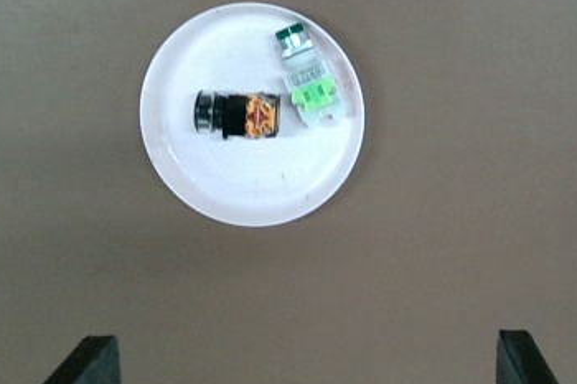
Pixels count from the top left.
Relative to the end effector, the plate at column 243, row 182 falls on the left.
Counting only the direction the gripper points, the plate is ahead of the jaw tips by 14.9 in.
